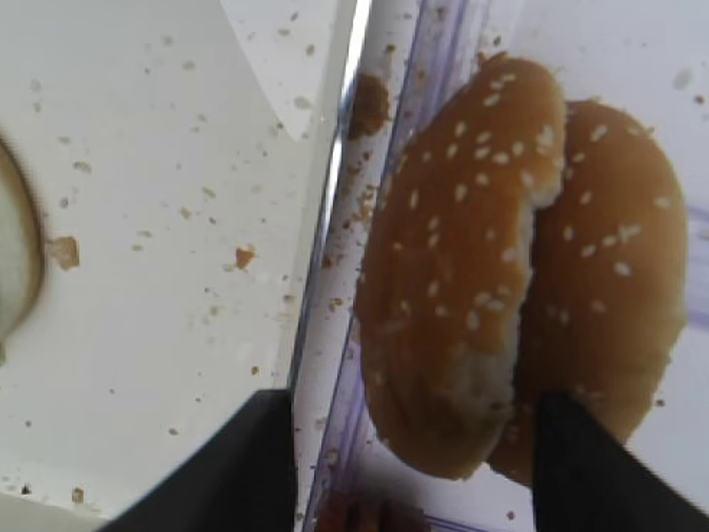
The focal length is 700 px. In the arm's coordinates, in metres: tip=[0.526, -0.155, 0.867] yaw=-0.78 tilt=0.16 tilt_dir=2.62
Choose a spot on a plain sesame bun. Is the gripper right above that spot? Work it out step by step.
Plain sesame bun: at (446, 277)
Where the gripper would land: (419, 428)
Gap right in the image ≈ 0.004 m
Gap up in the image ≈ 0.028 m
Image right, in the arm's axes = (cos(yaw), sin(yaw)) = (cos(-0.78), sin(-0.78)) = (0.711, -0.703)
Image up, in the arm's axes = (-sin(yaw), cos(yaw)) = (0.703, 0.711)
Move = gap right × image right + gap up × image up = 0.004 × (0.711, -0.703) + 0.028 × (0.703, 0.711) = (0.023, 0.017) m
Goal = tip + move = (0.526, -0.155) + (0.023, 0.017) = (0.549, -0.138) m
Length of the move = √(0.023² + 0.017²) = 0.029 m
Lined up (within 0.02 m)? 0.029 ≥ 0.02, so no
